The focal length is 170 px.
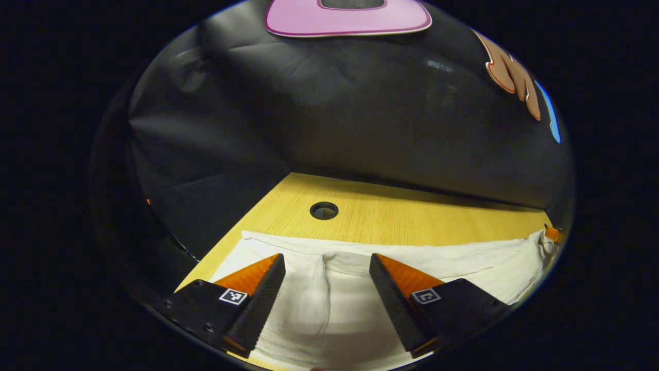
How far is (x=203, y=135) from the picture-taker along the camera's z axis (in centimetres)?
27.2

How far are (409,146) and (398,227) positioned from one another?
15.7 centimetres

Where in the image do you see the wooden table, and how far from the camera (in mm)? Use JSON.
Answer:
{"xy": [392, 216], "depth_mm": 286}

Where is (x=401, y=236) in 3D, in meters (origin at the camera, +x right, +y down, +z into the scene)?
(0.119, 0.091, 0.244)

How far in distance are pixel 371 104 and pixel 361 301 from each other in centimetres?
29.0

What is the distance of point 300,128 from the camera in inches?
10.66

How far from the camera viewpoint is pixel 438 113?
0.601ft

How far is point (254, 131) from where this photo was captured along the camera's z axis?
30.5cm

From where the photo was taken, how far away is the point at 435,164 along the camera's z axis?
0.824 feet

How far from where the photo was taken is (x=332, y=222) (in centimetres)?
27.9

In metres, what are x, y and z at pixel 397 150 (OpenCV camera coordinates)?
(0.115, -0.073, 0.256)

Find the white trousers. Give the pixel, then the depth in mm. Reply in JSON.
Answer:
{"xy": [452, 271], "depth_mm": 155}

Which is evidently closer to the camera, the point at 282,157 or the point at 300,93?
the point at 300,93

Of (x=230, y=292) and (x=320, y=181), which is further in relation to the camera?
(x=320, y=181)

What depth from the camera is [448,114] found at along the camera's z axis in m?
0.179

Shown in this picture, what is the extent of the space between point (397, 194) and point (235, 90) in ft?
1.357

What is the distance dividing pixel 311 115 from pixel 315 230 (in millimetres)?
215

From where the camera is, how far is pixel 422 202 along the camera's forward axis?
312mm
